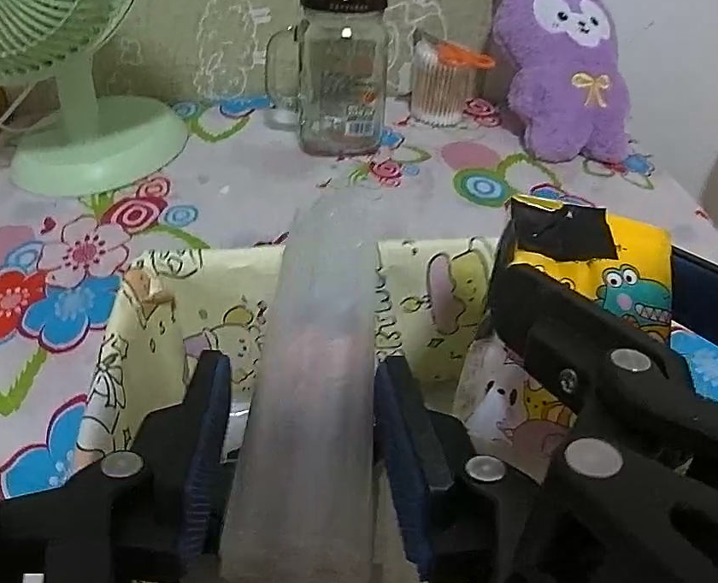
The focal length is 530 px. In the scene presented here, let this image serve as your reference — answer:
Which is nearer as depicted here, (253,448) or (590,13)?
(253,448)

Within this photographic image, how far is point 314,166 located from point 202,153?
0.10 meters

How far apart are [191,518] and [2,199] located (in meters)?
0.42

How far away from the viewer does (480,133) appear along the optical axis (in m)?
0.49

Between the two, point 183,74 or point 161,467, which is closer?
point 161,467

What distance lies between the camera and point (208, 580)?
0.601ft

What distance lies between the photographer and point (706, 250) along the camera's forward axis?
376 mm

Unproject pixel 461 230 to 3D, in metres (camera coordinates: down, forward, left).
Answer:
(-0.043, 0.376, -0.075)

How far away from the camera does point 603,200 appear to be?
1.380 ft

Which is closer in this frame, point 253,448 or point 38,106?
point 253,448

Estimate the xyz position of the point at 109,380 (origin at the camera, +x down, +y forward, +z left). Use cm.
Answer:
(2.9, 14.5, 7.4)

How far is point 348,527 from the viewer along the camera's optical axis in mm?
85

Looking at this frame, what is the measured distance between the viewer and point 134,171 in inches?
15.64

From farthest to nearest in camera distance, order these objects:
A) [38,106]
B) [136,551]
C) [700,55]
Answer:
[700,55] → [38,106] → [136,551]

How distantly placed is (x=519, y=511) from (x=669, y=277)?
0.09 m

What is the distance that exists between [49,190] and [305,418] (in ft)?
1.27

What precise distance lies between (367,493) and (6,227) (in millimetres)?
382

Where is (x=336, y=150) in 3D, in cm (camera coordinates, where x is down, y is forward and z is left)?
(-11.9, 43.3, 1.8)

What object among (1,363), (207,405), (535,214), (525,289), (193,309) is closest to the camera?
(207,405)

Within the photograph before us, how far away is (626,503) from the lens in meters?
0.05

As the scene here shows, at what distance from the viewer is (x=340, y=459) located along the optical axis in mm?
91

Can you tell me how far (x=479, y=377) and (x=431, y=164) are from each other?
1.128 feet

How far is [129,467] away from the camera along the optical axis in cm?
7.2
